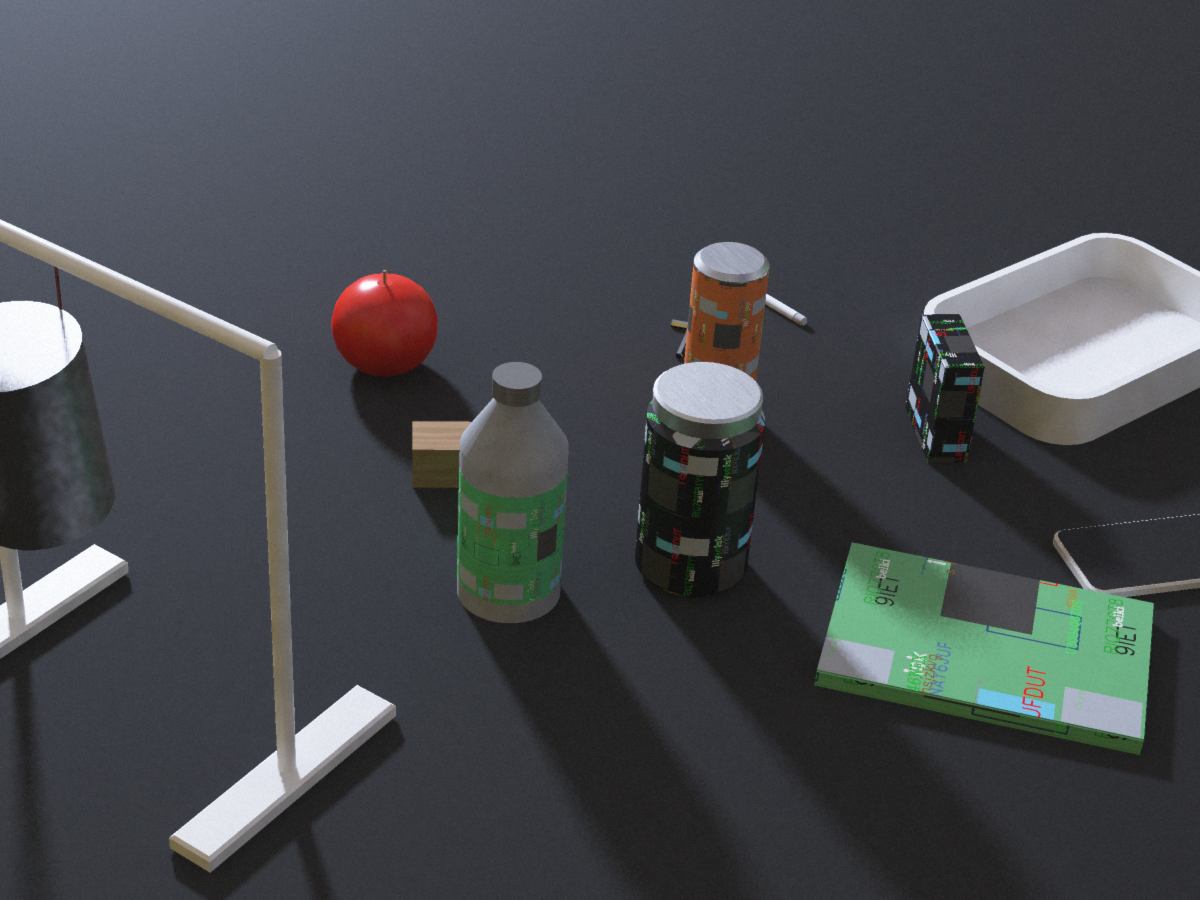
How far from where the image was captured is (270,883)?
1142mm

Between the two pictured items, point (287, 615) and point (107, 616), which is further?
point (107, 616)

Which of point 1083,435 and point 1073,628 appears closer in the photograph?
point 1073,628

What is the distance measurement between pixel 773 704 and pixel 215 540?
387mm

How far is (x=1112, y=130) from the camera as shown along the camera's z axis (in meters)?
1.972

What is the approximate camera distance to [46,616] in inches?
51.10

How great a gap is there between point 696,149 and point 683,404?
645 mm

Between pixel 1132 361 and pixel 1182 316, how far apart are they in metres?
0.091

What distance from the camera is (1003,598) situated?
4.473 ft

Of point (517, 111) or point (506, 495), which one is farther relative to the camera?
point (517, 111)

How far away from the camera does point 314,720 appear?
1233 mm

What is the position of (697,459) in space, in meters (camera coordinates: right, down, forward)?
(0.060, 0.006, 1.296)

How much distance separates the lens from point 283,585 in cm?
111.7

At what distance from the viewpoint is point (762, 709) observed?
1.280m

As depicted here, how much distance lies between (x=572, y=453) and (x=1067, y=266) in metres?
0.481

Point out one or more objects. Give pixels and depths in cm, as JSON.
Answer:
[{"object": "hex key", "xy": [682, 343], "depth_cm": 161.0}, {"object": "can", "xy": [727, 306], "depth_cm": 145.5}]

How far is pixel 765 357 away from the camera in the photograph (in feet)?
5.283

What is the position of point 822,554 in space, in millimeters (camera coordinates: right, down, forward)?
(150, 70, 1411)
